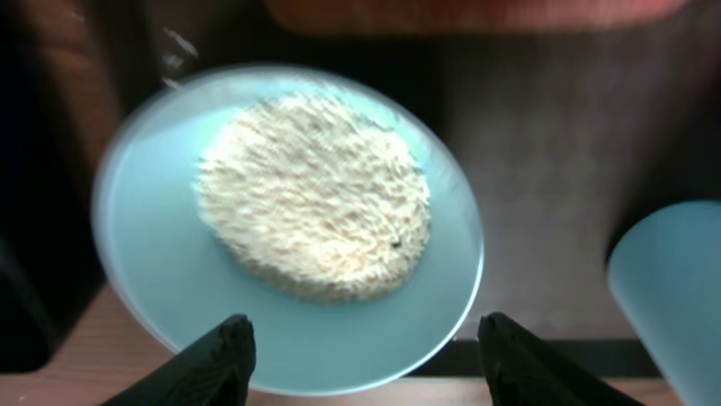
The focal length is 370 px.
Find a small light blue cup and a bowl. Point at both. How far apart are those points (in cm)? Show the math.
Small light blue cup: at (665, 264), depth ~ 13.2 cm
Bowl: at (339, 349), depth ~ 15.0 cm
Gap across the image ~ 12.6 cm
Depth gap = 15.0 - 13.2 = 1.8 cm
Straight-line distance = sqrt(gap across the image**2 + depth gap**2) = sqrt(12.6**2 + 1.8**2) = 12.7 cm
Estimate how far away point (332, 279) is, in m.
0.16
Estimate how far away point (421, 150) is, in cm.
13.5
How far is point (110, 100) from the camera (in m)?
0.14
